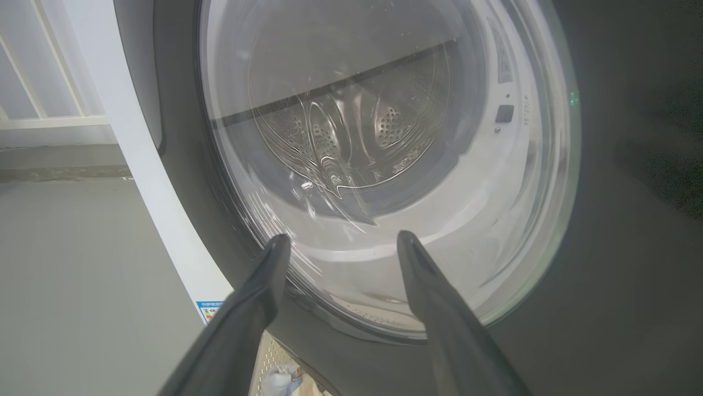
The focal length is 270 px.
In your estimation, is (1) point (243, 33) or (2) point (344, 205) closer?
(1) point (243, 33)

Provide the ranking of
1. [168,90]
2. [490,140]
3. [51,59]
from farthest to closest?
[51,59] → [490,140] → [168,90]

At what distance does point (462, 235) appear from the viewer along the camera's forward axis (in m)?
0.42

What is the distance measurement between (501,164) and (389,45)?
0.23 metres

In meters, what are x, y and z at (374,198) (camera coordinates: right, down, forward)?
(0.038, 0.012, 0.419)

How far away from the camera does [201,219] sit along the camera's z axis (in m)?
0.33

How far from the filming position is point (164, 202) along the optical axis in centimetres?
37.1

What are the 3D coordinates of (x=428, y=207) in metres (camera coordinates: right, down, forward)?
(0.123, 0.026, 0.423)

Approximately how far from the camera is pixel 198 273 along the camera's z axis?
44.1cm

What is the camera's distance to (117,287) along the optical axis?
65.3cm

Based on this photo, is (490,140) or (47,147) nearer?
(490,140)

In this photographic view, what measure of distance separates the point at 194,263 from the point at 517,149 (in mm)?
510

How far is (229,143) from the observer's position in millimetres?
327

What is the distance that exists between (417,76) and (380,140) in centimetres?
9.7

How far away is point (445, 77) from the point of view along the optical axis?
0.34m

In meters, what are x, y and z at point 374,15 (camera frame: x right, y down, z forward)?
(0.027, -0.193, 0.294)

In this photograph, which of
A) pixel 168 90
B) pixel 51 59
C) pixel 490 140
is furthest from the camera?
pixel 51 59

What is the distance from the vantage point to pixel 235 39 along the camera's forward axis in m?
0.28

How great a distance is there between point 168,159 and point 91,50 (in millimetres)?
135

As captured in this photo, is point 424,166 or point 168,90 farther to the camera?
point 424,166

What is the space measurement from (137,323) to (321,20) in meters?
0.70

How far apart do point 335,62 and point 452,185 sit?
23.8 centimetres

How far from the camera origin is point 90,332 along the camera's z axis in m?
0.55
